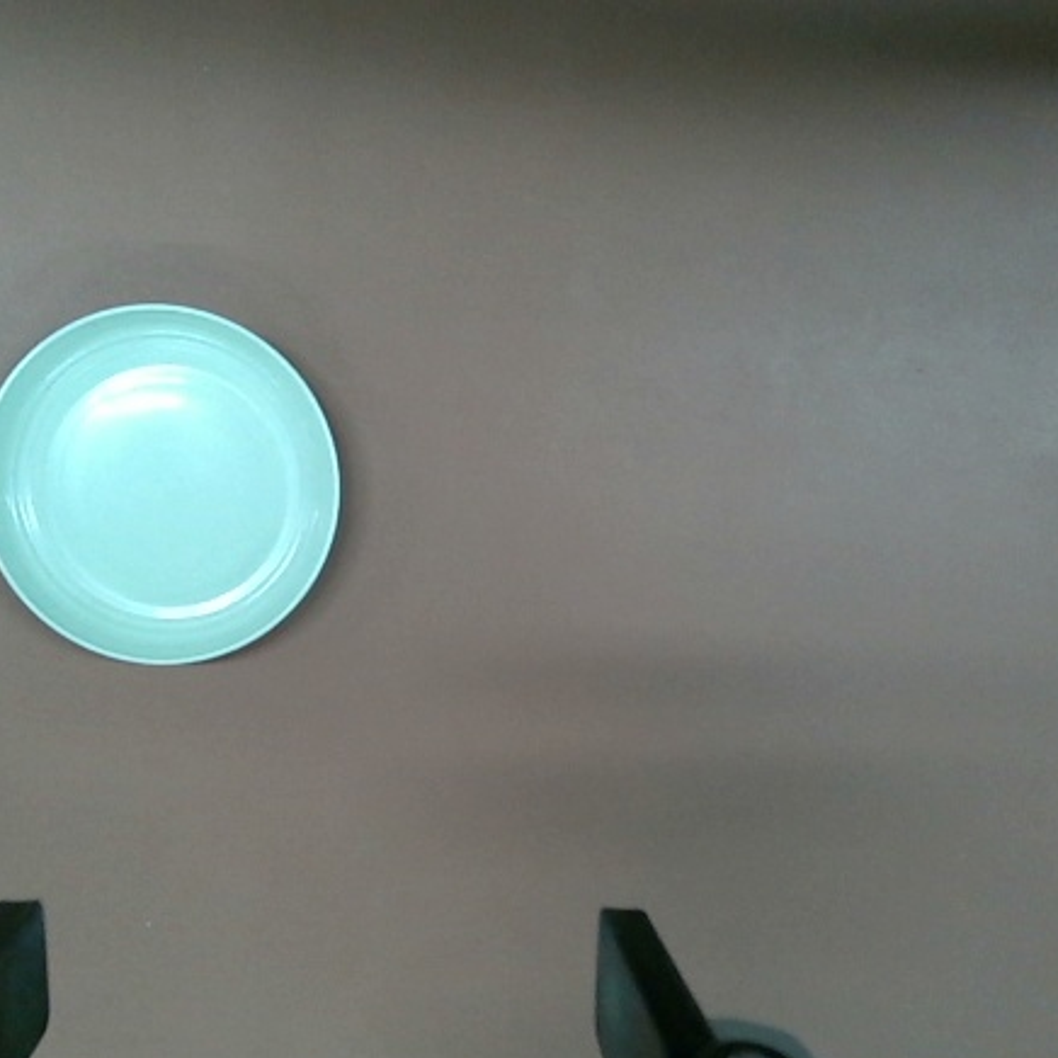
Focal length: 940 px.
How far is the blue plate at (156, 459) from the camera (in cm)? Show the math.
True size ≈ 19.9 cm
Opposite edges: (157, 306), (157, 663)
Size in pixels = 663 - 306 = 357 px
Distance from the camera = focal length × true size / size in pixels = 940 × 19.9 / 357 = 52.4 cm
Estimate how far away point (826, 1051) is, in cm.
62.6
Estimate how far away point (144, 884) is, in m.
0.578
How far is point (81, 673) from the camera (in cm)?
55.6
